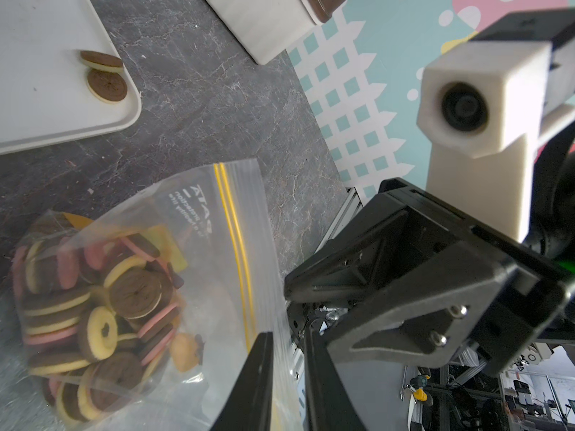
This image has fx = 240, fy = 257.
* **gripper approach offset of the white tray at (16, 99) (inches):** 5.3
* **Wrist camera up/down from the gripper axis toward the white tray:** up
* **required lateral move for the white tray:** left
